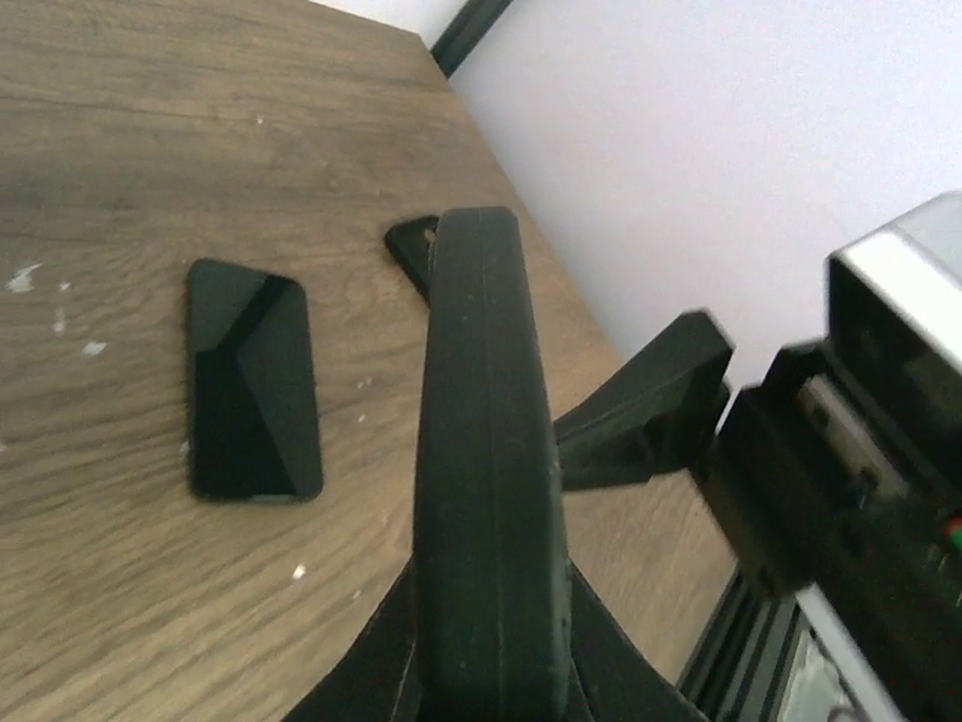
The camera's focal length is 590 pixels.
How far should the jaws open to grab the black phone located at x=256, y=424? 7.0cm
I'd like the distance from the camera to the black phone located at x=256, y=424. 32.2cm
